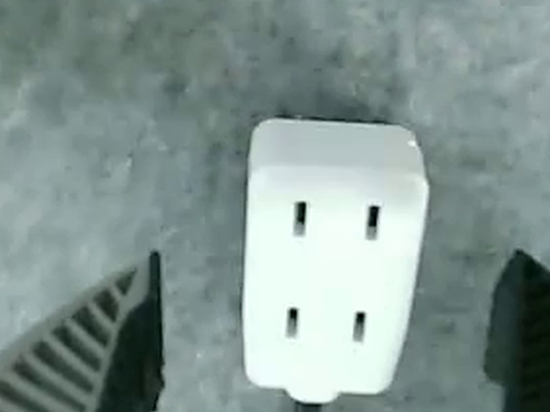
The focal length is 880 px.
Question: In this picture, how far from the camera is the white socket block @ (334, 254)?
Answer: 14.9 cm

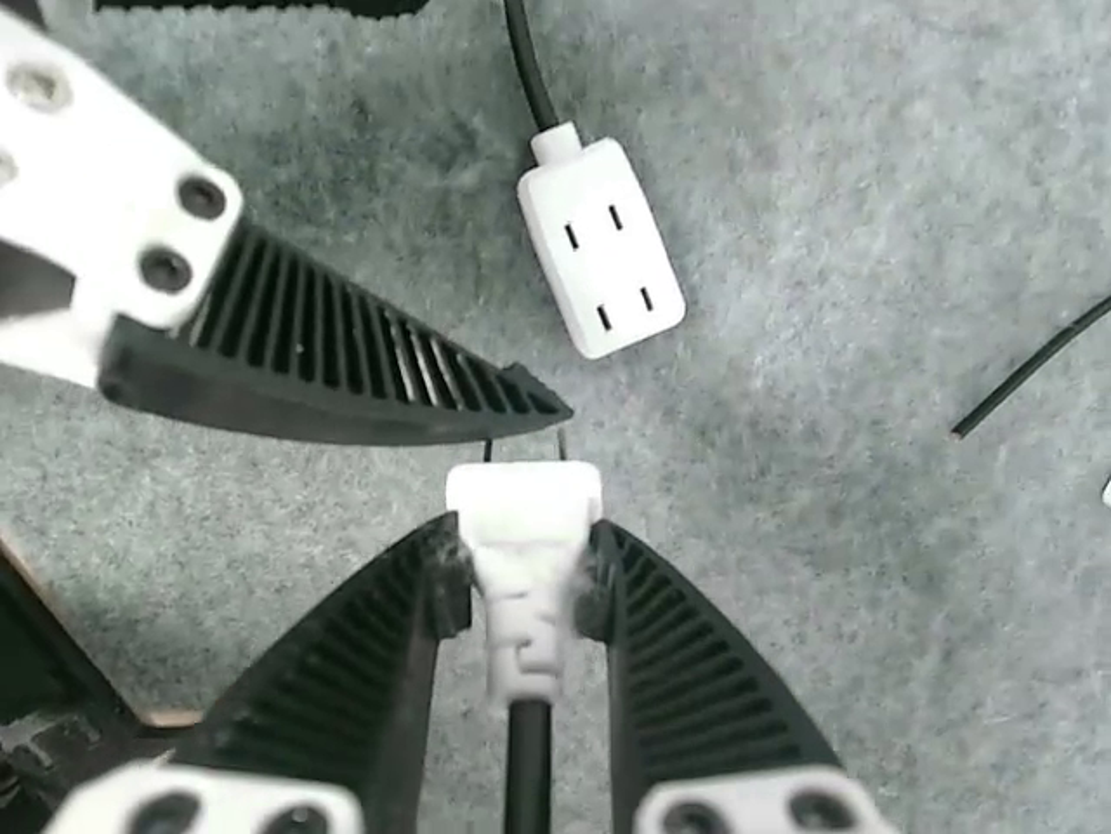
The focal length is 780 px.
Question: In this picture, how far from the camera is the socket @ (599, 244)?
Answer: 19.6 cm

